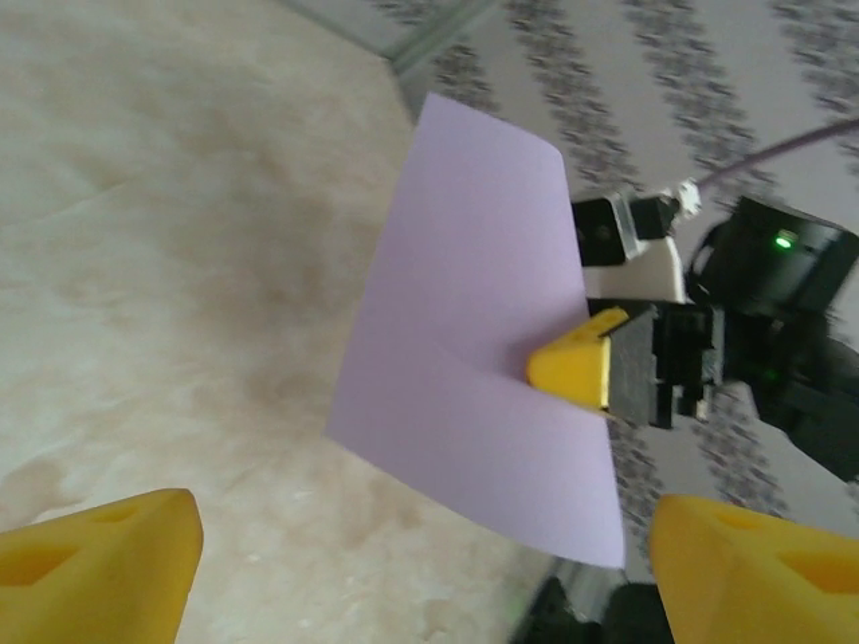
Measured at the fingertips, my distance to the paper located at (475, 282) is 177 millimeters.
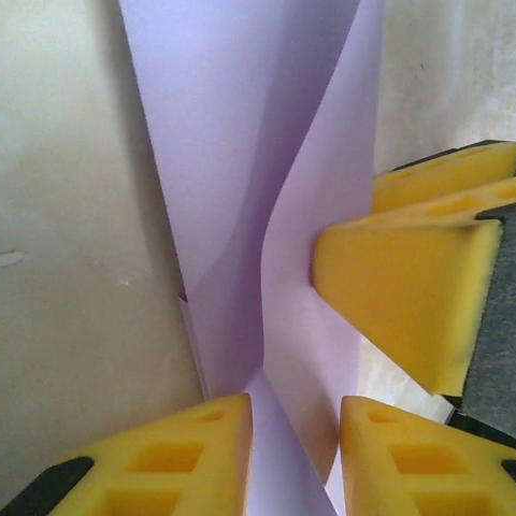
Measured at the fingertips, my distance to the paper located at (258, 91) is 72 millimeters.
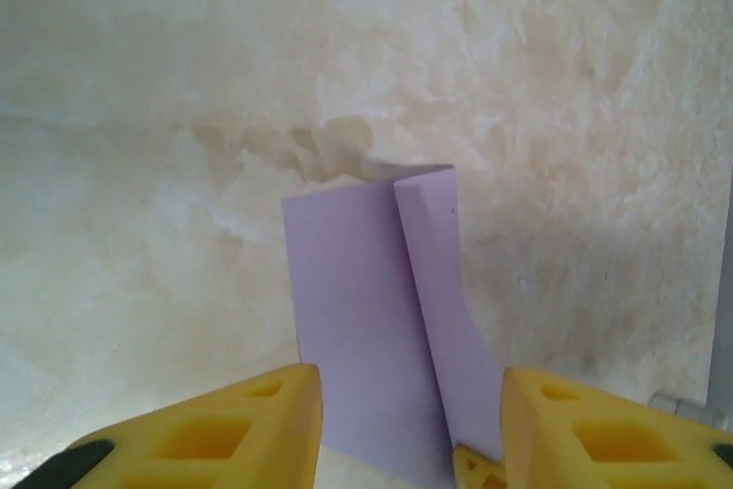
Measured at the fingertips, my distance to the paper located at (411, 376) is 162 millimeters.
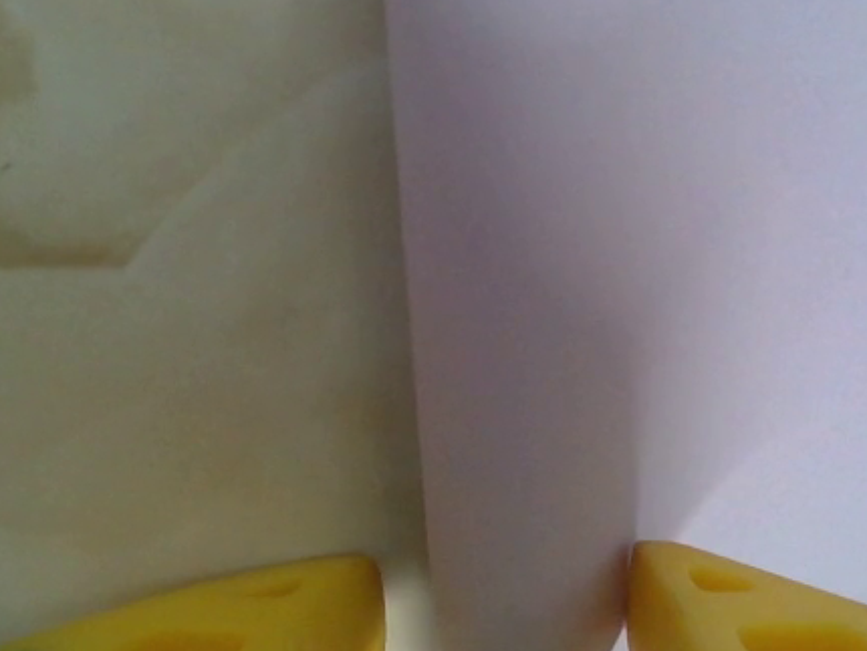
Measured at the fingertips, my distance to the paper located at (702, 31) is 66 millimeters.
